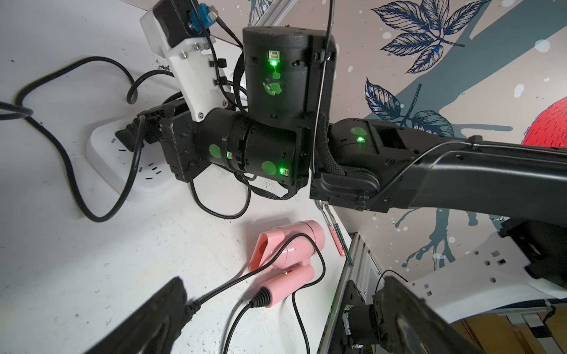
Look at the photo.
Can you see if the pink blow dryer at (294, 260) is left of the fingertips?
no
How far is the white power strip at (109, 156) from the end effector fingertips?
The fingertips are 24.4cm from the white power strip at (109, 156).
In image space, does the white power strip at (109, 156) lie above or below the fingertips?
In the picture, the white power strip at (109, 156) is above the fingertips.
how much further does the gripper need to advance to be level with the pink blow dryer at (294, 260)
Around 17.9cm forward.
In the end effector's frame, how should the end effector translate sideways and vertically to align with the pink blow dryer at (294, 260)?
To center the pink blow dryer at (294, 260) on the tool axis, the gripper moves 2.1cm right and 19.0cm down.
